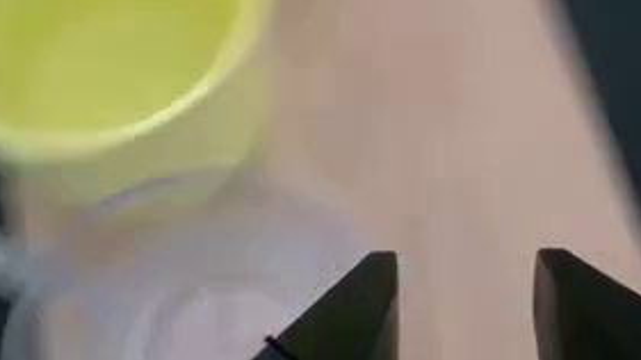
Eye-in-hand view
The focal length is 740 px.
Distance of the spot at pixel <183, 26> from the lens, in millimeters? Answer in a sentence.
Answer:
The spot at pixel <183, 26> has a depth from the camera of 248 mm.
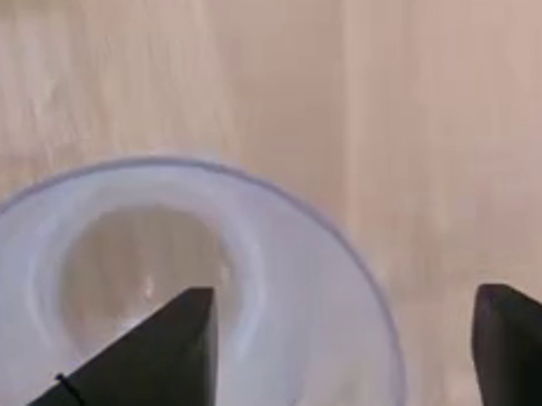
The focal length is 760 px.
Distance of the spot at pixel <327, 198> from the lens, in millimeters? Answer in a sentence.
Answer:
The spot at pixel <327, 198> has a depth from the camera of 194 mm.
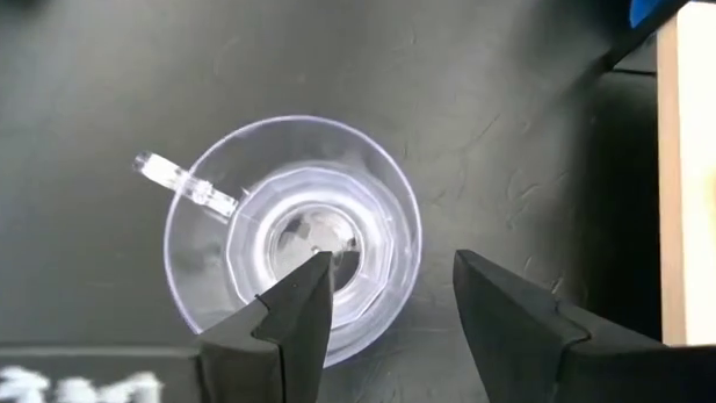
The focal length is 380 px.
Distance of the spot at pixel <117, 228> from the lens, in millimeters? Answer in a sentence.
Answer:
The spot at pixel <117, 228> has a depth from the camera of 186 mm.
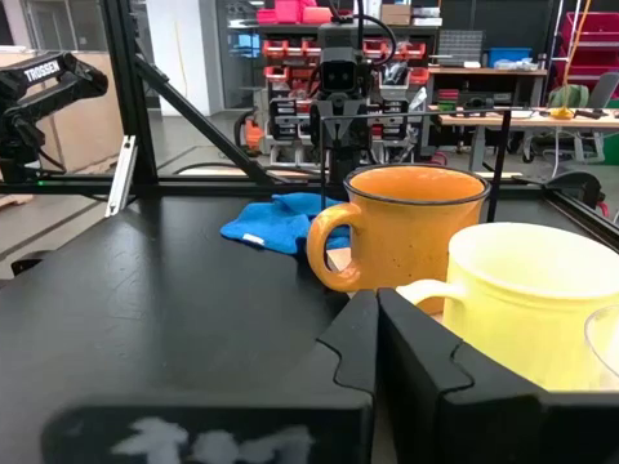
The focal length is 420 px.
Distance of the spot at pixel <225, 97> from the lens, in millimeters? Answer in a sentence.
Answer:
The spot at pixel <225, 97> has a depth from the camera of 5052 mm.
